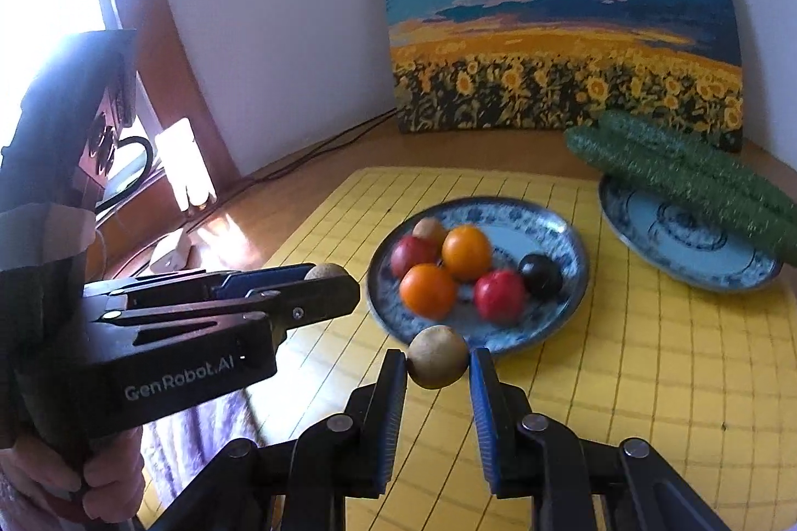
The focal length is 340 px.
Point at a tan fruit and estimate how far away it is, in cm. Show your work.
Pixel: (437, 362)
Edges: (414, 380), (459, 335)
Span in pixels = √((459 − 414)² + (380 − 335)²) = 64 px
True span ≈ 2.3 cm
Depth = focal length × true span ÷ span in pixels = 340 × 2.3 ÷ 64 = 12.2 cm
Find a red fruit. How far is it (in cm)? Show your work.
Pixel: (501, 293)
Edges: (499, 270), (499, 324)
Span in pixels = 324 − 270 = 54 px
True span ≈ 3.0 cm
Depth = focal length × true span ÷ span in pixels = 340 × 3.0 ÷ 54 = 18.9 cm
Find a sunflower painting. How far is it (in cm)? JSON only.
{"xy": [528, 16], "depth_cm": 32.2}
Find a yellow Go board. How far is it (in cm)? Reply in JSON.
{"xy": [711, 377], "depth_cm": 14.1}
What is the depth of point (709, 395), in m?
0.134
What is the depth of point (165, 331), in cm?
6.7
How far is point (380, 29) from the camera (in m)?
0.428
